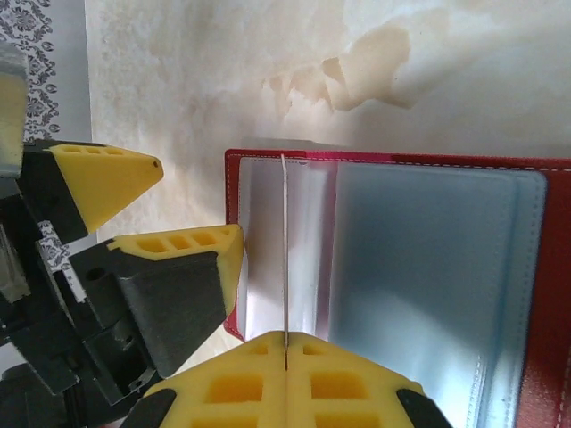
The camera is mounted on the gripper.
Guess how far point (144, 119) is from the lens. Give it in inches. Depth: 12.8 in.
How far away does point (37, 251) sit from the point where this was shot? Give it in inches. Close to 6.0 in.
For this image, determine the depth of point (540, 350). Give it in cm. Estimated at 8.4 cm.
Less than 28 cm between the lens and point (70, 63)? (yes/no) No.
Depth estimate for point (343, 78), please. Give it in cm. 13.4 cm.
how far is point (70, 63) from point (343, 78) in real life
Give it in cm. It comes to 56.5 cm.
